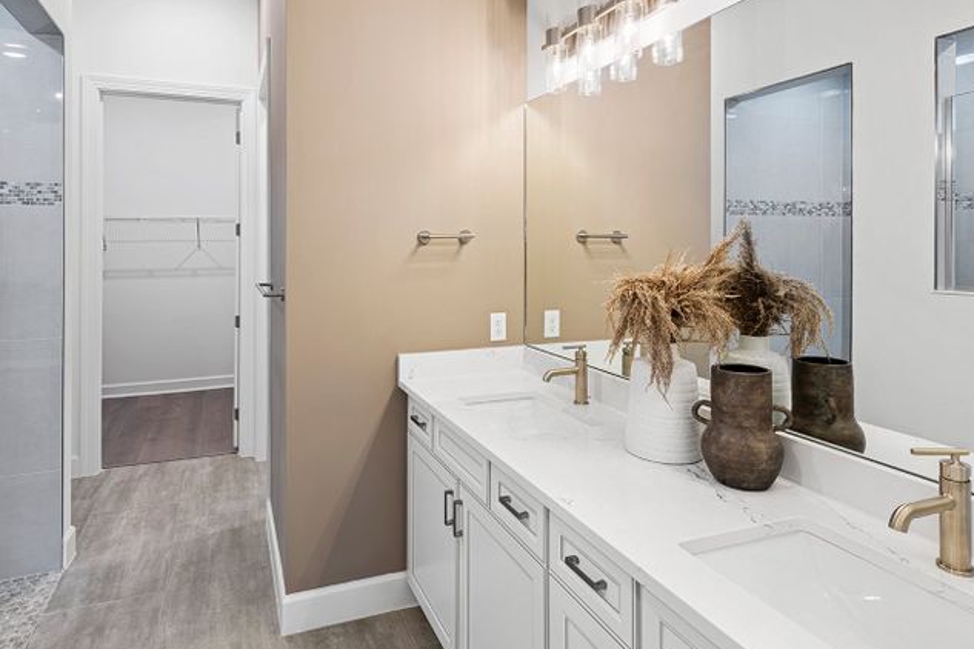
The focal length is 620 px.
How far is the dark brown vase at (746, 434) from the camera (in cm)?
126.2
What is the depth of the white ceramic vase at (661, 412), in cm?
145.4
